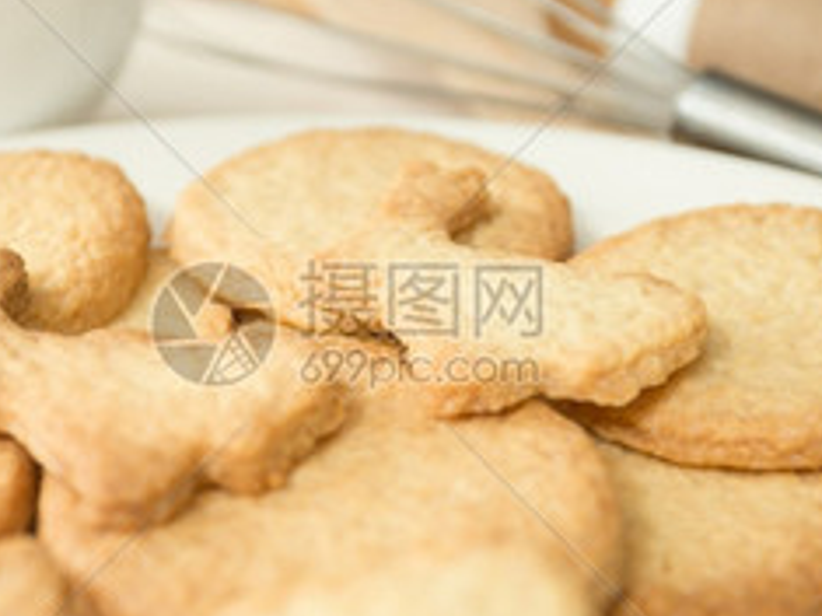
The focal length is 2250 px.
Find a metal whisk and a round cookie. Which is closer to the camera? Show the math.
Metal whisk: pixel (526, 26), depth ≈ 41.2 cm
Round cookie: pixel (355, 519), depth ≈ 24.9 cm
Compare the depths: 24.9 < 41.2
Closer: round cookie
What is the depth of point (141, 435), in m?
0.25
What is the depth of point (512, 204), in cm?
31.0
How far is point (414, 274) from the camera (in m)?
0.28
